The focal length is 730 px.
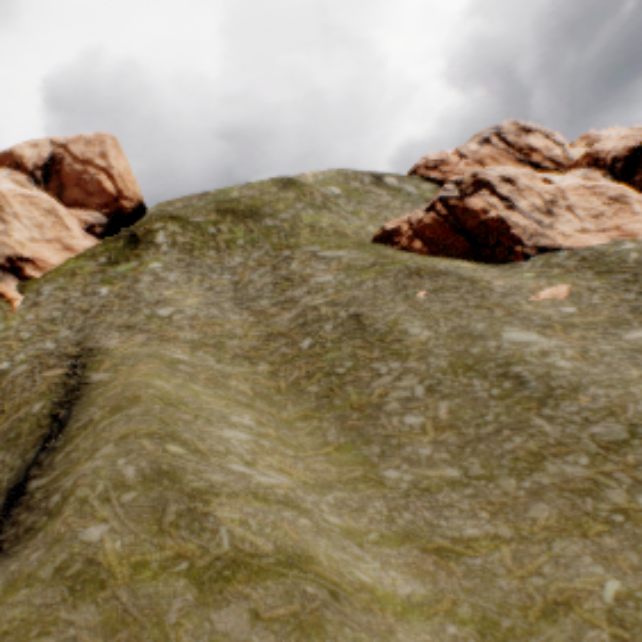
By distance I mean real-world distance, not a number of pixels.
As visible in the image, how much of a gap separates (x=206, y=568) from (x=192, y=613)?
4.96 feet

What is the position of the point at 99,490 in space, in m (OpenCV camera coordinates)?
(-6.72, 5.17, 21.48)

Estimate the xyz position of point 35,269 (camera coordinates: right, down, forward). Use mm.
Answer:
(-21916, -3756, 55178)

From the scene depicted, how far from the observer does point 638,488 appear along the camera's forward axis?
74.0 feet

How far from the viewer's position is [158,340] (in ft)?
132

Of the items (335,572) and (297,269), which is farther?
(297,269)

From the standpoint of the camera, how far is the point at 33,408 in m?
35.4

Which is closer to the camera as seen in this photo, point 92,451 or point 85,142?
point 92,451

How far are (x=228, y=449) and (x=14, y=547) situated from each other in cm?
753

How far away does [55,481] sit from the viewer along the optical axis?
24258 mm

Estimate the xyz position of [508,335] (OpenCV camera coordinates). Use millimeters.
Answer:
(8436, 779, 33300)

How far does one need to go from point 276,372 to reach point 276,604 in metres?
18.8

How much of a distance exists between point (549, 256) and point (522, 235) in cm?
217

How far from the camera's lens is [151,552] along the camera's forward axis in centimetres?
1882

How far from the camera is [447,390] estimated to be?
98.5 ft

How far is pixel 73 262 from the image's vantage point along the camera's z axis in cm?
5612

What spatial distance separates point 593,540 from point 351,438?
393 inches

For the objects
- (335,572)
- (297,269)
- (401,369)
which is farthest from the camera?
(297,269)

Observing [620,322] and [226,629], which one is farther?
[620,322]

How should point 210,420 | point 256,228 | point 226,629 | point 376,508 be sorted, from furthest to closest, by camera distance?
point 256,228 > point 210,420 > point 376,508 > point 226,629

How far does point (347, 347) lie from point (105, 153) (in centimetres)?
3865

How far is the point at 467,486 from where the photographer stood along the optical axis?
24304 mm

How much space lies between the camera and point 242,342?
39.4 metres
